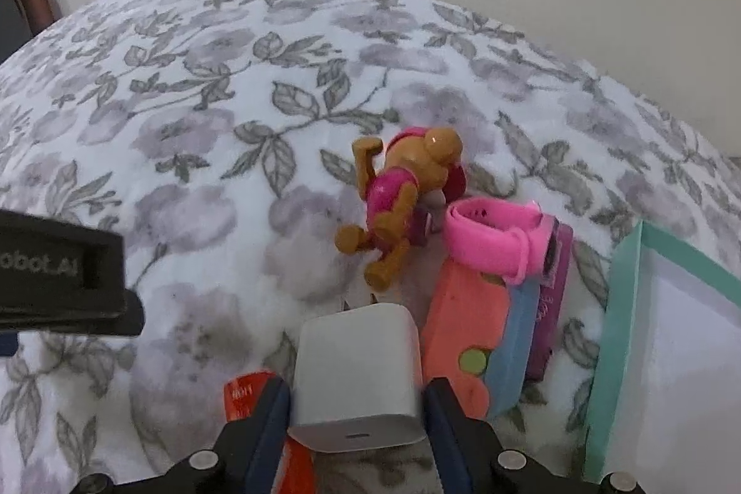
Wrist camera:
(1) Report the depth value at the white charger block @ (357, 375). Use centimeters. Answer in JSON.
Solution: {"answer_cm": 10.6}
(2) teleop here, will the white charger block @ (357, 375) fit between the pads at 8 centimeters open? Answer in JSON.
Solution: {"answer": true}
